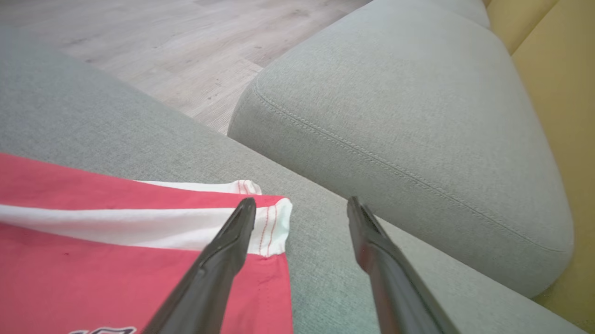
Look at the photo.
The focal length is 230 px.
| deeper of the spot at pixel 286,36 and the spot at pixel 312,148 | the spot at pixel 286,36 |
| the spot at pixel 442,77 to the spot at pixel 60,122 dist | 55.0 centimetres |
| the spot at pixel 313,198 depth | 22.2 centimetres |
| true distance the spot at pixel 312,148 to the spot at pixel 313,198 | 12.4 centimetres |
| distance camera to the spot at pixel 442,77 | 43.7 centimetres |
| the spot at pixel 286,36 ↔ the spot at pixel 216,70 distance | 54.6 centimetres |
